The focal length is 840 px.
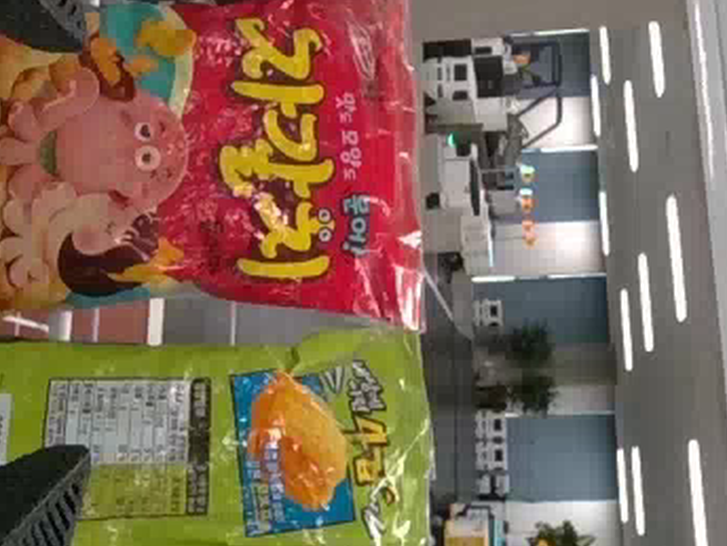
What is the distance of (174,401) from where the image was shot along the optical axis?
35.4cm

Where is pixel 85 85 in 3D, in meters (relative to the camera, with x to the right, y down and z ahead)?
(-0.118, -0.080, 0.358)

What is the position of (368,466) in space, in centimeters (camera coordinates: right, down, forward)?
(0.3, 8.5, 37.1)

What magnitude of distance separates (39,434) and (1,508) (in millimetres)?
219

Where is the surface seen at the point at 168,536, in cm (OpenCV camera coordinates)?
(-7.7, 10.5, 33.9)

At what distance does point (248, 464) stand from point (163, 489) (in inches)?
1.36

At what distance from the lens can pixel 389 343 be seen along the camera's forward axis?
39.3cm

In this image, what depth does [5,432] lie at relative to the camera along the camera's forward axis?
13.39 inches

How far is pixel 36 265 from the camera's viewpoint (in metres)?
0.343

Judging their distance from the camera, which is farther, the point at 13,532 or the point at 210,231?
the point at 210,231

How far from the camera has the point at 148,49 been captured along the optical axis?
1.209 ft

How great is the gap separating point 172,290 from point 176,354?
0.029 meters

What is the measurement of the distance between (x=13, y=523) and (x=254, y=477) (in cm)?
22.4

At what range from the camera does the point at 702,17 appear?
419 mm

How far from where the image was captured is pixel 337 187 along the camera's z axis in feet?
1.241

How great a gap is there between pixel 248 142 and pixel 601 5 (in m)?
2.210

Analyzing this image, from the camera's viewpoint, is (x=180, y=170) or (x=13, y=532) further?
(x=180, y=170)

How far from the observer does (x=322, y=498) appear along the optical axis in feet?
1.172

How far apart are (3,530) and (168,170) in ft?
0.799

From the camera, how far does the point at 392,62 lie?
41.7 centimetres
